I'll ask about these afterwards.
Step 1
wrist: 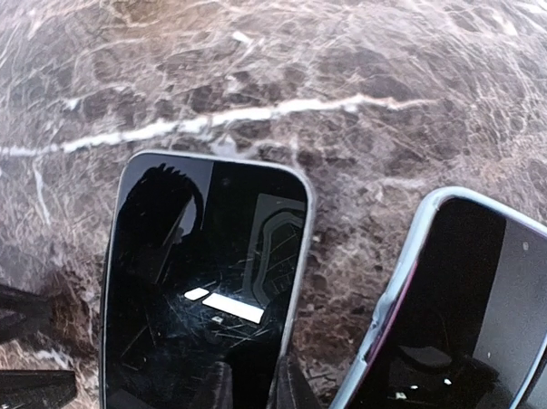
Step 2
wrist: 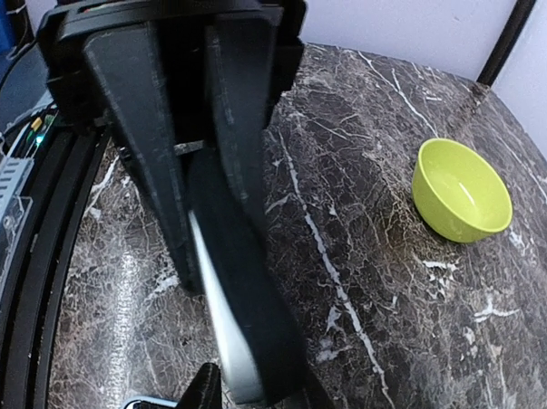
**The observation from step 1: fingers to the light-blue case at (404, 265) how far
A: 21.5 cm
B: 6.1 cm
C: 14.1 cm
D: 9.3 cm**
B

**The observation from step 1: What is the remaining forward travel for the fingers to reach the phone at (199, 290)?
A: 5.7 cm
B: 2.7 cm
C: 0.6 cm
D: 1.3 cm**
B

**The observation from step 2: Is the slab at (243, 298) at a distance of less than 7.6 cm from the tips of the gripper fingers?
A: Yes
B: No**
A

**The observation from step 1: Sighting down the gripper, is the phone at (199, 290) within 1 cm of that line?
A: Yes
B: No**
B

